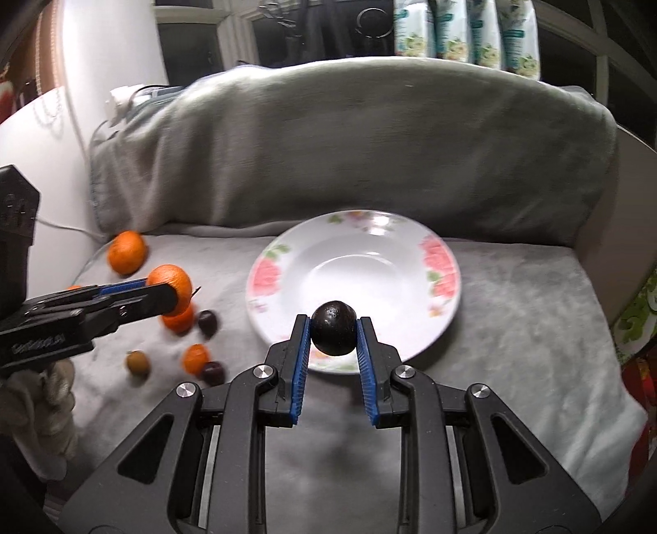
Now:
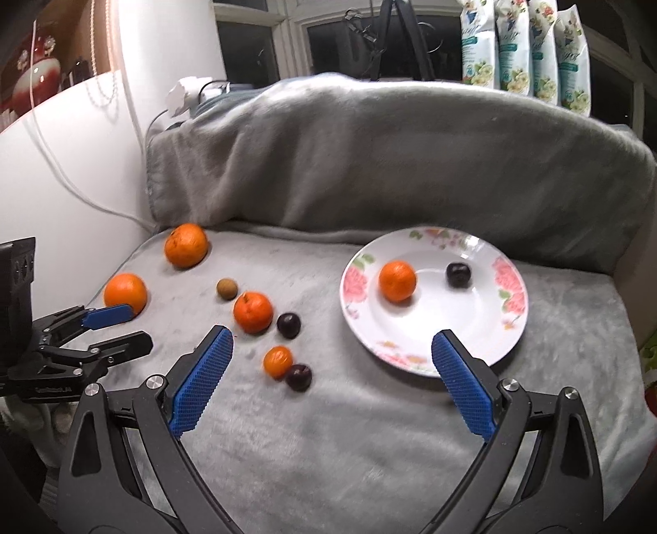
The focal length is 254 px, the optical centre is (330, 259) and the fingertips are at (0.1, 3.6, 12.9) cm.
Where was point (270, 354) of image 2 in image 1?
[189, 352]
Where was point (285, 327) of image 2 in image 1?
[204, 325]
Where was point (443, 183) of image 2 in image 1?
[360, 162]
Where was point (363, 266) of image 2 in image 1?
[276, 257]
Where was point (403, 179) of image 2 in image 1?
[316, 163]
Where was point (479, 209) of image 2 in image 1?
[405, 186]
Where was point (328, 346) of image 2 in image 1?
[244, 342]
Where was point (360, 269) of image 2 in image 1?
[272, 260]
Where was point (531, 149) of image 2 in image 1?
[458, 114]
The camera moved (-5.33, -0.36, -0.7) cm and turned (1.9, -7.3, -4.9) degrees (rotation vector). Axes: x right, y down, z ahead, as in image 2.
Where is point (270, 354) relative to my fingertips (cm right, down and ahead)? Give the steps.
Same point in image 1: (189, 352)
Lens distortion: too large to triangulate
Depth by eye ≈ 19.7 cm
Right of the camera ≈ -4.9 cm
Down from the camera ≈ 7.9 cm
Offset = (right, down, depth) − fingertips = (-4.9, 7.9, 19.7) − (0.1, 3.6, 12.9) = (-5.0, 4.3, 6.8) cm
Between the fingers? no
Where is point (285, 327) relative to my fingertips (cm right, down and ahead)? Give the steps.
Same point in image 1: (204, 325)
Lens distortion: too large to triangulate
Depth by eye ≈ 22.2 cm
Right of the camera ≈ -4.0 cm
Down from the camera ≈ 6.1 cm
Offset = (right, down, depth) − fingertips = (-4.0, 6.1, 22.2) − (0.1, 3.6, 12.9) = (-4.1, 2.5, 9.3) cm
Between the fingers? no
